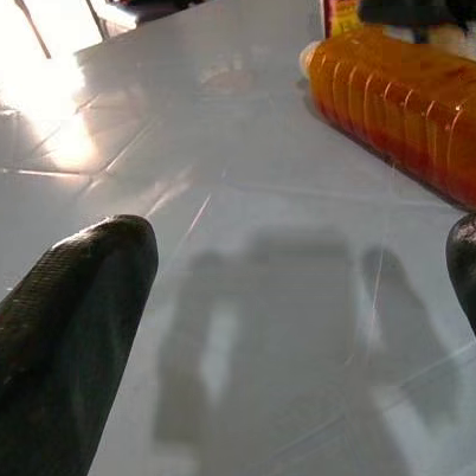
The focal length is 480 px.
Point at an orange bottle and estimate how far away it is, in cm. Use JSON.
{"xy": [442, 119], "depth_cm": 23.2}
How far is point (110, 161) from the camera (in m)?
0.391
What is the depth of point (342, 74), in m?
0.305
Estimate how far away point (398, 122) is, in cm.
26.3
